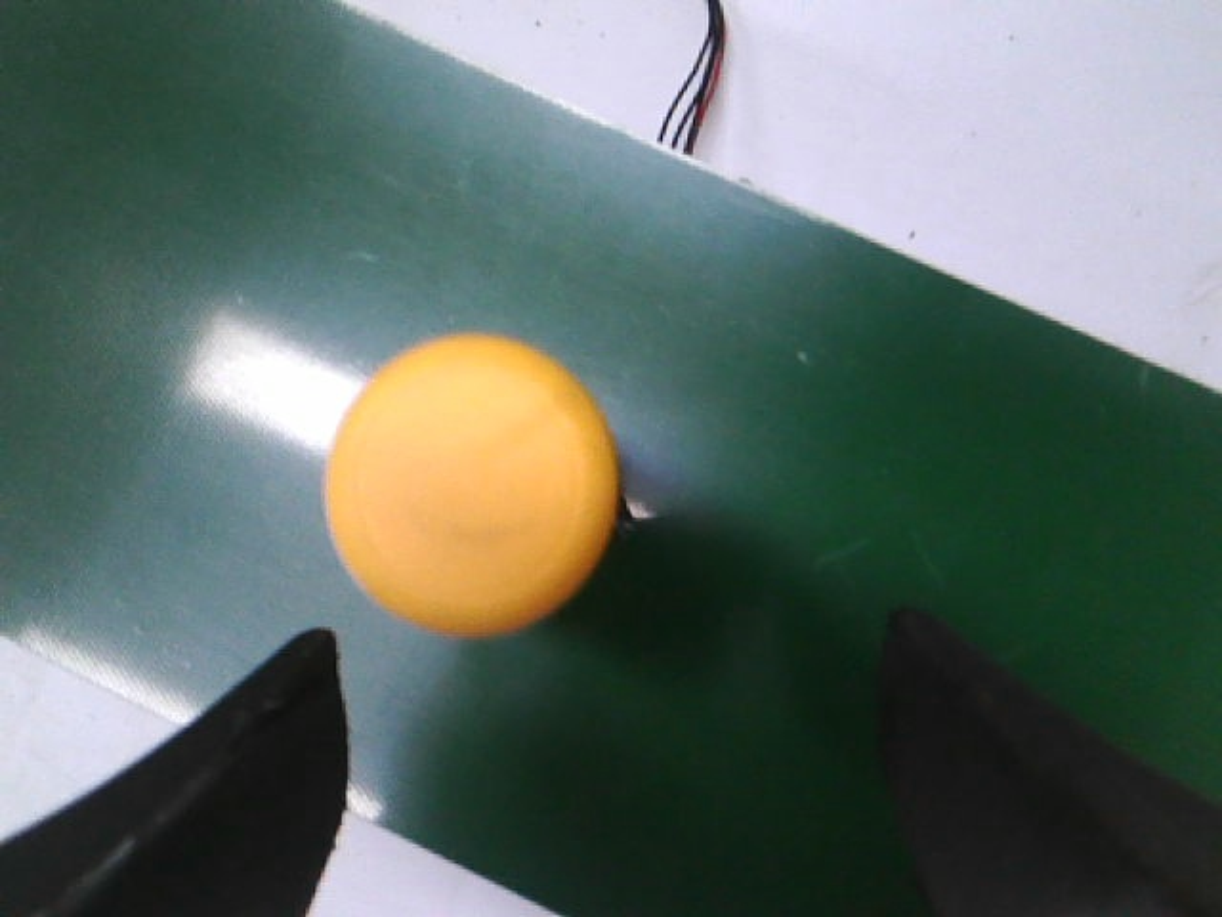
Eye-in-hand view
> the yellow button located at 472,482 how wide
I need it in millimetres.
My estimate is 34 millimetres.
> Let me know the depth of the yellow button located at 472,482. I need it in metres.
The camera is 0.105 metres from the yellow button located at 472,482.
